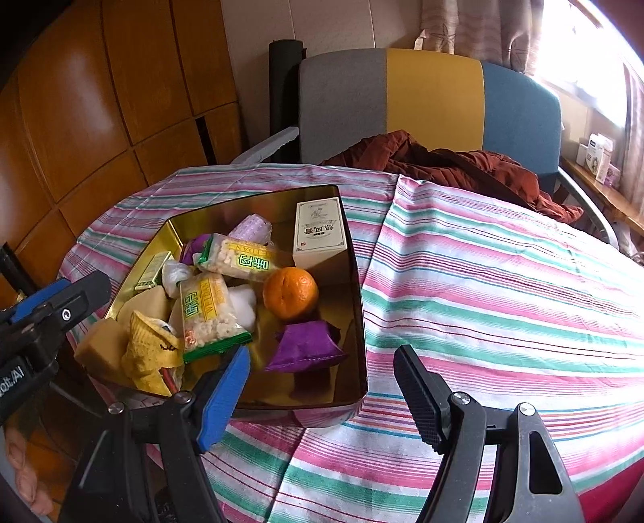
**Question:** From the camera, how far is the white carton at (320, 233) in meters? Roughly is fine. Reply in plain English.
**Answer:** Roughly 0.25 m.

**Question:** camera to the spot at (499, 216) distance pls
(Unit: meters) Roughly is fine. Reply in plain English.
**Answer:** Estimated at 0.34 m.

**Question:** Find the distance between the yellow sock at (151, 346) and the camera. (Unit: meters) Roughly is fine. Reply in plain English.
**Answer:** Its depth is about 0.16 m.

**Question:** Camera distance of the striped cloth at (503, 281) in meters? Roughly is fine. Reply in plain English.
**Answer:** Depth: 0.24 m.

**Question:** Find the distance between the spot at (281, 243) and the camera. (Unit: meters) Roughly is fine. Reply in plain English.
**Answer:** That's 0.33 m.

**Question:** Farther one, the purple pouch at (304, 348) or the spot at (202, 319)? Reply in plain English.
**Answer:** The spot at (202, 319) lies farther out.

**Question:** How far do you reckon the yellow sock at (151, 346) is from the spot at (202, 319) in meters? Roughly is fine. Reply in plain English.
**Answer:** Close to 0.05 m.

